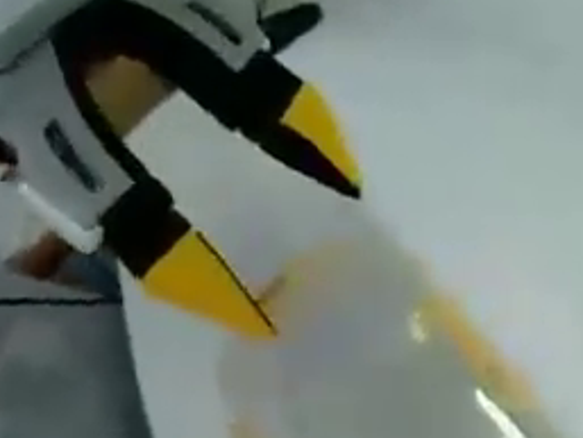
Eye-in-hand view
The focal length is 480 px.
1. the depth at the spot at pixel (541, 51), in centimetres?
roughly 34.7cm
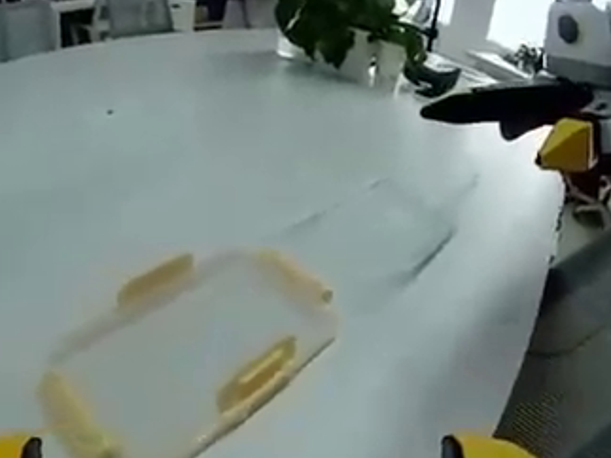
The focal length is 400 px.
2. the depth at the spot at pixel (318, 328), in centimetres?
roughly 27.2cm
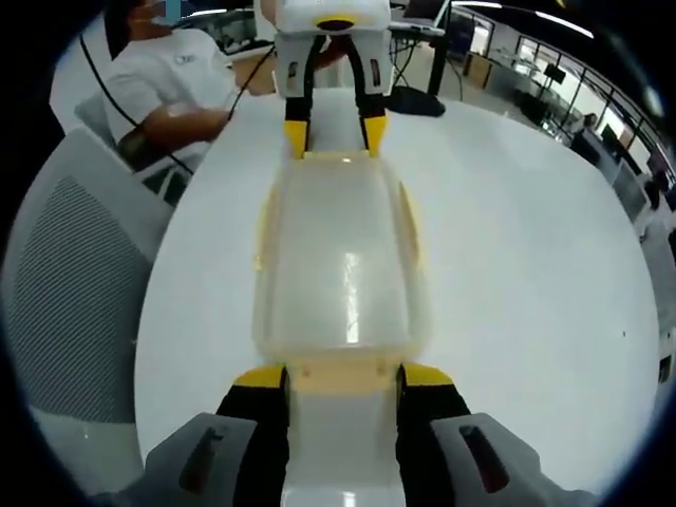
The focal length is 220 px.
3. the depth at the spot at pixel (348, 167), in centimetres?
roughly 18.1cm
